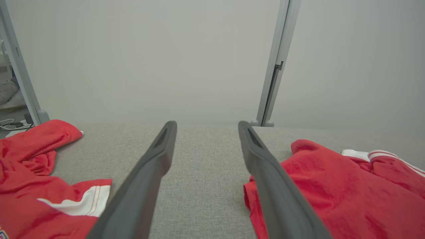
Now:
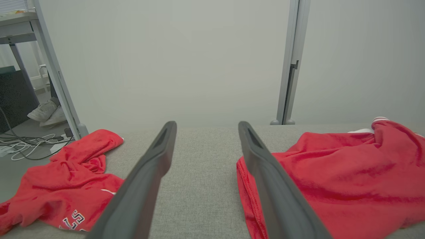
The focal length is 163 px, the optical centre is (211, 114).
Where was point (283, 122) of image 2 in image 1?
[262, 123]
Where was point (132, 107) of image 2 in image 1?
[102, 96]
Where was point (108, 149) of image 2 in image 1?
[61, 144]
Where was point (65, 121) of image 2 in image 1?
[25, 106]
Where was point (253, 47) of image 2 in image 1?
[238, 42]
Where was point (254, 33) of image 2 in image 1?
[241, 28]
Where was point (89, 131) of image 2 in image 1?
[51, 119]
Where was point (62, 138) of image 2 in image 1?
[21, 125]
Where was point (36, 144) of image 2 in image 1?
out of view
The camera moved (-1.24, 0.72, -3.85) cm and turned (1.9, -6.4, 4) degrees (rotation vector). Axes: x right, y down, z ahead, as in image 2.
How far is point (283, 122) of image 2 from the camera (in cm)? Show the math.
Same point in image 1: (262, 123)
Lens distortion: small
Without the rotation = (262, 123) rotated by (-1.9, 6.4, -4) degrees = (284, 125)
Shift in y = 125 - 122 = 3 px, too small to triangulate
Estimated depth ≈ 76.3 cm
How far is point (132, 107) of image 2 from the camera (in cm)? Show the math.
Same point in image 1: (102, 96)
Lens distortion: small
Without the rotation = (102, 96) rotated by (-1.9, 6.4, -4) degrees = (126, 109)
Shift in x = 126 - 132 = -6 px, too small to triangulate
Estimated depth ≈ 76.1 cm
